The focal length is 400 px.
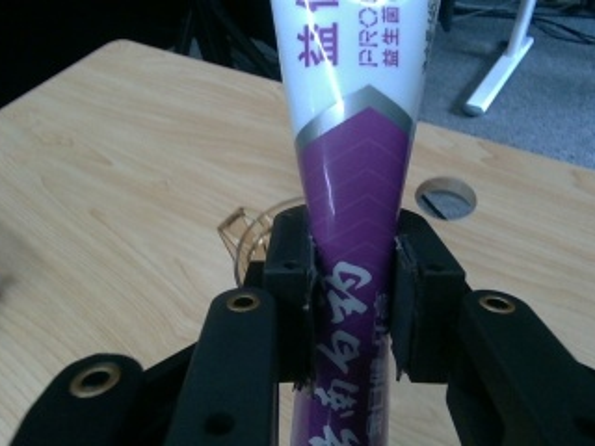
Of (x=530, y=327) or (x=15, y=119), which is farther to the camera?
(x=15, y=119)

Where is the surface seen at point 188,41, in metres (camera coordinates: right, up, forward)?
(-0.394, 0.659, 1.471)

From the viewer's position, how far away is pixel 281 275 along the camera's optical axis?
0.07 meters

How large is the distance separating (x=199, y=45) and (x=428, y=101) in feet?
2.83

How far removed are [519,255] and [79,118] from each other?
0.50 metres

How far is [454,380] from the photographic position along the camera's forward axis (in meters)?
0.08

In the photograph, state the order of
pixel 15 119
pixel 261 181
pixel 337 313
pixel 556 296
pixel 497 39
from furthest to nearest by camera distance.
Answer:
pixel 497 39 > pixel 15 119 > pixel 261 181 > pixel 556 296 > pixel 337 313

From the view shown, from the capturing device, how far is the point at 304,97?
8.1cm

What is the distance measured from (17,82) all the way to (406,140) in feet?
4.39

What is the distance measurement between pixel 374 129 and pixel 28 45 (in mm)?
1342

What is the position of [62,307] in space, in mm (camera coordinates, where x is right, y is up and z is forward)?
(-186, -67, 322)

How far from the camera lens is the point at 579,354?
0.806 feet

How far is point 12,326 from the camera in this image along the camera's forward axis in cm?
31.6

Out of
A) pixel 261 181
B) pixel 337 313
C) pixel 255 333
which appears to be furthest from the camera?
pixel 261 181

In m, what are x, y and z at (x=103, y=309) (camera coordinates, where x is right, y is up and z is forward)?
(-0.151, -0.067, 0.315)

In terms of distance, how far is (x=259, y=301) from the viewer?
7.3 centimetres

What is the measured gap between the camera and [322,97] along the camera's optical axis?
3.12 inches

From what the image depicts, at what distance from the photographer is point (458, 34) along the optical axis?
1644 millimetres

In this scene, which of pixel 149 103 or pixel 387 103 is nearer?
pixel 387 103

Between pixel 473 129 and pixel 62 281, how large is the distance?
49.41 inches

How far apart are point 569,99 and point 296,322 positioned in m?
1.57

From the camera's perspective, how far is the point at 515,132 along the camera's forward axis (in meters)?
1.24

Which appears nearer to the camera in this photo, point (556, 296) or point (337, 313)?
point (337, 313)
